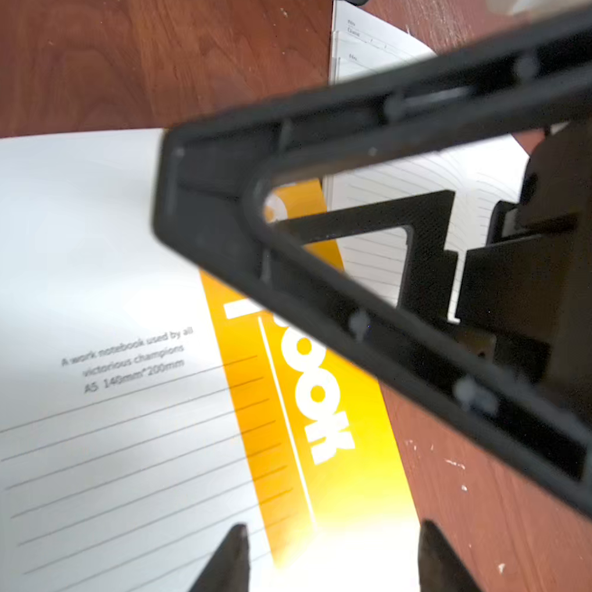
remaining stroke from the gripper tips to the notebook at x=157, y=418 (cm) = 6.2
side shift to align with the notebook at x=157, y=418 (cm; positive means left) = 7.3
